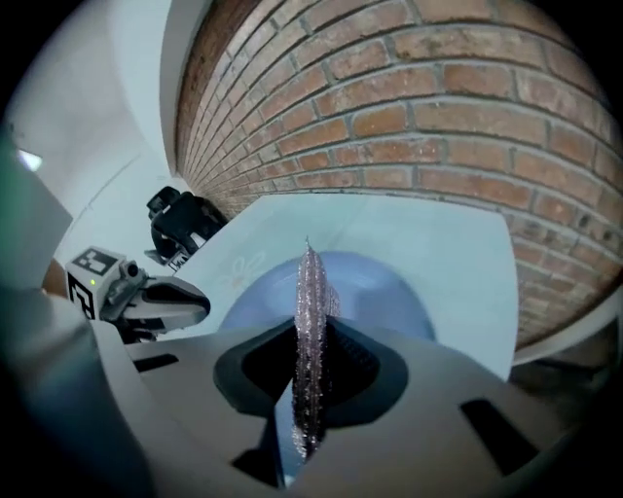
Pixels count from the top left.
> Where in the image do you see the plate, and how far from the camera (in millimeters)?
(x=376, y=281), 157 millimeters
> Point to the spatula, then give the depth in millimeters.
I don't see a spatula.
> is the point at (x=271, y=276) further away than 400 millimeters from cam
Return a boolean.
False
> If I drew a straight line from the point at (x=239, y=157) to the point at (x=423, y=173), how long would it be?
663 millimeters
